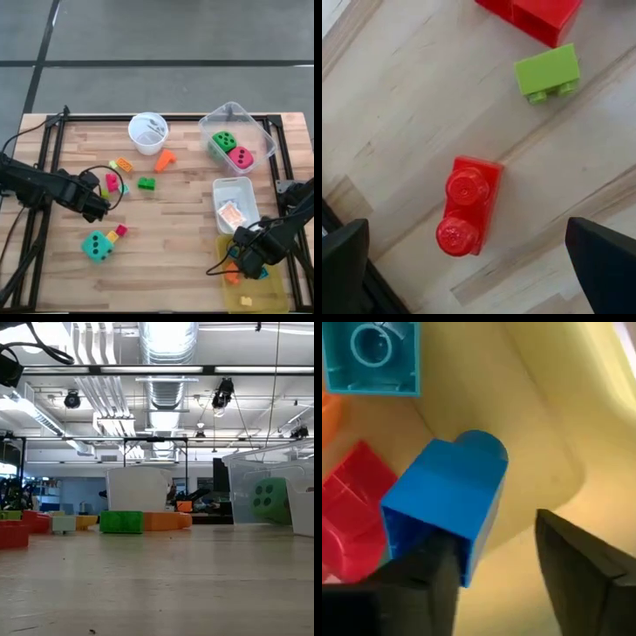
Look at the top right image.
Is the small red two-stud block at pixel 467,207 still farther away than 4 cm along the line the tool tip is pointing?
Yes.

